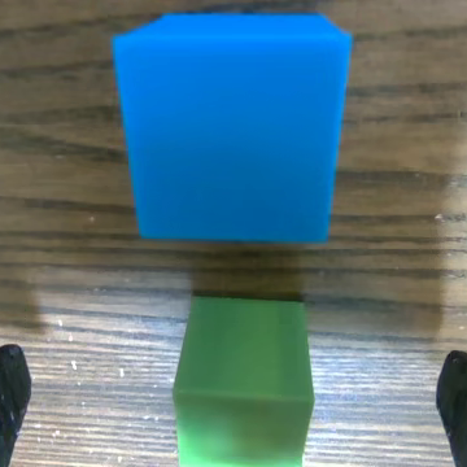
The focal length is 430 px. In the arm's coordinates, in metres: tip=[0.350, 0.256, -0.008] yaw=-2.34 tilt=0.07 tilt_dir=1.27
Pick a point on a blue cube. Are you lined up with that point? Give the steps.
Blue cube: at (234, 78)
Spot straight below the gripper: (231, 368)
Gap right in the image: about 0.000 m
Gap up in the image: about 0.069 m
Image right, in the arm's axes = (cos(yaw), sin(yaw)) = (cos(-2.34), sin(-2.34)) = (-0.696, -0.718)
Image up, in the arm's axes = (-sin(yaw), cos(yaw)) = (0.718, -0.696)
Move = gap right * image right + gap up * image up = 0.000 * (-0.696, -0.718) + 0.069 * (0.718, -0.696) = (0.050, -0.048) m
New position = tip + move = (0.350, 0.256) + (0.050, -0.048) = (0.400, 0.208) m
Length of the move = sqrt(0.050^2 + (-0.048)^2) = 0.069 m
Lined up (within 0.02 m)? 0.069 >= 0.02, so no
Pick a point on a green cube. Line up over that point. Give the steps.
Green cube: at (245, 380)
Spot straight below the gripper: (231, 368)
Gap right in the image: about 0.003 m
Gap up in the image: about 0.014 m, ignoring height (the point only appears below the landing spot because of the viewpoint)
Image right, in the arm's axes = (cos(yaw), sin(yaw)) = (cos(-2.34), sin(-2.34)) = (-0.696, -0.718)
Image up, in the arm's axes = (-sin(yaw), cos(yaw)) = (0.718, -0.696)
Move = gap right * image right + gap up * image up = 0.003 * (-0.696, -0.718) + 0.014 * (0.718, -0.696) = (0.008, -0.012) m
New position = tip + move = (0.350, 0.256) + (0.008, -0.012) = (0.358, 0.244) m
Length of the move = sqrt(0.008^2 + (-0.012)^2) = 0.014 m
Already lined up (within 0.02 m)? 0.014 < 0.02, so yes
